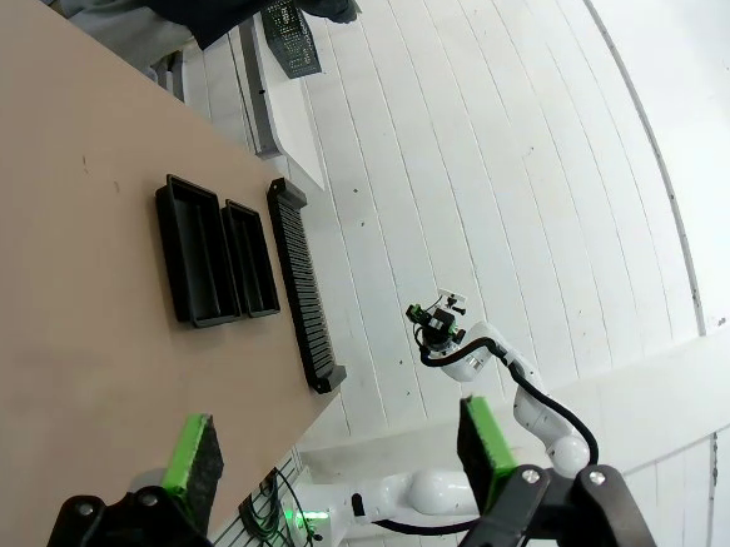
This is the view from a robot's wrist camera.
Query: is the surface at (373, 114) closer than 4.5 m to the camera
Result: yes
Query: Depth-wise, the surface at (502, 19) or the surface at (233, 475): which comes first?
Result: The closer one is the surface at (233, 475).
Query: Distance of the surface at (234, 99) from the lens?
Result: Depth: 2.27 m.
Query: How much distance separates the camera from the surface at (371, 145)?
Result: 2.18 m from the camera.
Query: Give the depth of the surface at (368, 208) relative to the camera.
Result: Looks like 2.16 m.
